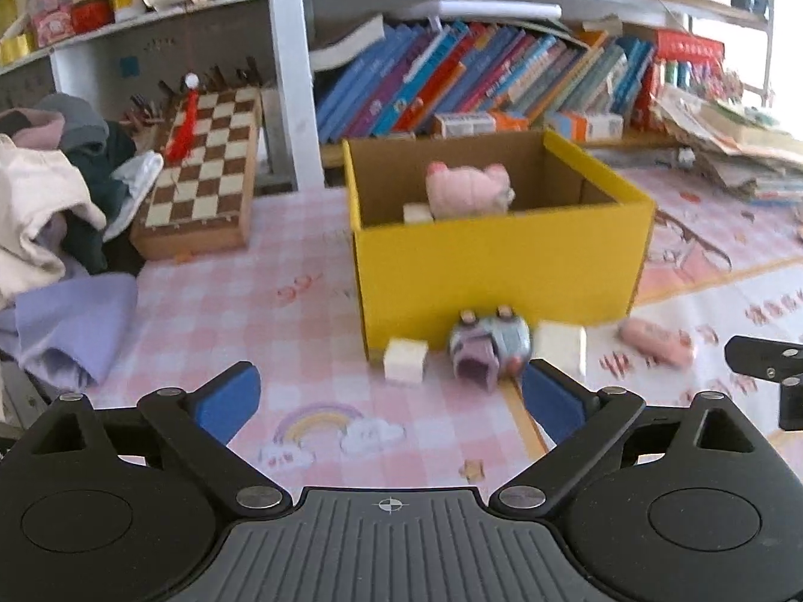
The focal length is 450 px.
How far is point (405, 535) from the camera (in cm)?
5.3
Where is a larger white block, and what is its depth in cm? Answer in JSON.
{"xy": [561, 344], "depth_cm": 31.7}
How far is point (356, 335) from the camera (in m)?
0.379
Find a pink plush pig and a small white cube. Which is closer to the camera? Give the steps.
Pink plush pig: pixel (468, 188), depth ≈ 42.4 cm
Small white cube: pixel (405, 359), depth ≈ 31.8 cm
Compare the depths: 31.8 < 42.4
Closer to the camera: small white cube
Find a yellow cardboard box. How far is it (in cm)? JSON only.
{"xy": [503, 276], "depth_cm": 32.1}
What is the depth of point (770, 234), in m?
0.486
